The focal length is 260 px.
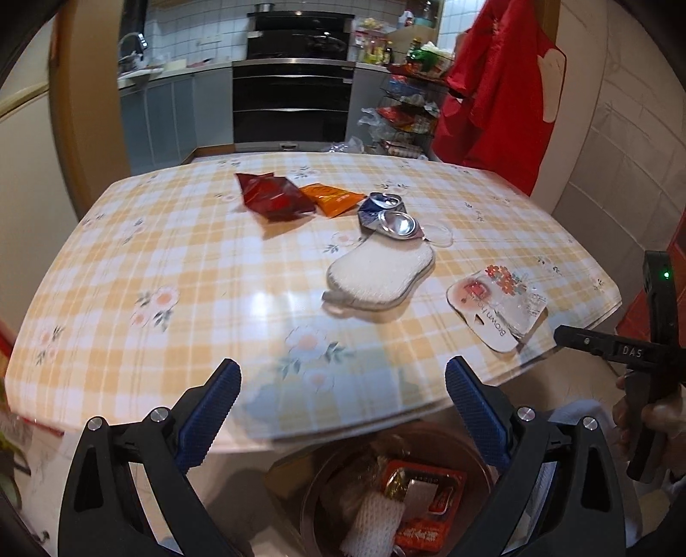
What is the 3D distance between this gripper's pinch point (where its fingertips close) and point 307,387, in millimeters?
97

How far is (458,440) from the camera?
0.914 feet

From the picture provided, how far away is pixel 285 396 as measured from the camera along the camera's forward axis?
0.200 m

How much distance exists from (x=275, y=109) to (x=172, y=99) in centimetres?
80.1

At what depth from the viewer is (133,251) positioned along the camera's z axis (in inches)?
11.47

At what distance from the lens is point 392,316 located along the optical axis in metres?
0.270

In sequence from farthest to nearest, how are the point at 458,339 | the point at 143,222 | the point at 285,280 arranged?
the point at 143,222 → the point at 285,280 → the point at 458,339

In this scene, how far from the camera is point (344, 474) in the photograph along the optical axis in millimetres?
284

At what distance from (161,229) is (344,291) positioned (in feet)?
0.987

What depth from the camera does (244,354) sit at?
0.220m

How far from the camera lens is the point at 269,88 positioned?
1497mm

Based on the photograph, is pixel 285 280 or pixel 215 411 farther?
pixel 285 280

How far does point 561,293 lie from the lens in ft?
1.111

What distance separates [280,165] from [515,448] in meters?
0.582

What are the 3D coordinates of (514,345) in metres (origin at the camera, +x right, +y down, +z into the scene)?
(0.202, 0.071, 0.254)

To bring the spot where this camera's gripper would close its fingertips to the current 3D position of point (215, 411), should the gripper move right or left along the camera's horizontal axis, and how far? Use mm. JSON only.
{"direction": "left", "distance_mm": 47}

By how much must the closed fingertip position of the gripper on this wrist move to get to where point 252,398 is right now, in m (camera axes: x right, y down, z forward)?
(-0.073, 0.059, 0.064)

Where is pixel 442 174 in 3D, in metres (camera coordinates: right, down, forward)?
(0.261, -0.284, 0.602)

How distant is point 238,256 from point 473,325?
0.291 metres

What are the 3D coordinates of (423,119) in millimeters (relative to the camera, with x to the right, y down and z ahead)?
(484, -965, 1272)

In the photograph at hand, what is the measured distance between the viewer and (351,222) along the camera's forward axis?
1.256 feet

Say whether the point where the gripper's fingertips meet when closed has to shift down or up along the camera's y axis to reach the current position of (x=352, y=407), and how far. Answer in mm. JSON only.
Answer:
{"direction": "down", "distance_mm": 66}

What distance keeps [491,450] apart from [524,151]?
0.903 metres

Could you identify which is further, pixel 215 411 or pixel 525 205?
pixel 525 205

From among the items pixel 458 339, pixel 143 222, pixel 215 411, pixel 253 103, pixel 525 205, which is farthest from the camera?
pixel 253 103

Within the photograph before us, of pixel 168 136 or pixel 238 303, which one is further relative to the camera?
pixel 168 136

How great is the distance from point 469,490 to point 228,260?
0.462m
